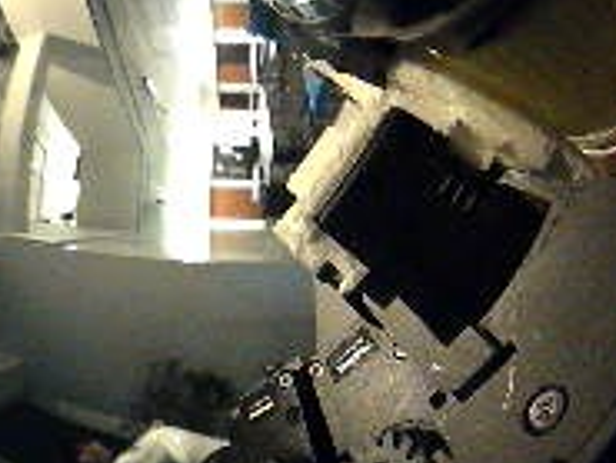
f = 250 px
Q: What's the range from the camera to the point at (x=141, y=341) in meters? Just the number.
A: 1.97
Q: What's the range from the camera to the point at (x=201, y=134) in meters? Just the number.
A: 5.19
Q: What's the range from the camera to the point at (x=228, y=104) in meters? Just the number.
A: 5.15
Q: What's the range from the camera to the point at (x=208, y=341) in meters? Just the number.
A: 2.14
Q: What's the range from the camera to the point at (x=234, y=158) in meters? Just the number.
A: 5.55
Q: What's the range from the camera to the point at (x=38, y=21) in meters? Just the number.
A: 1.12
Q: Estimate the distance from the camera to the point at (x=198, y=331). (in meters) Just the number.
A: 2.12
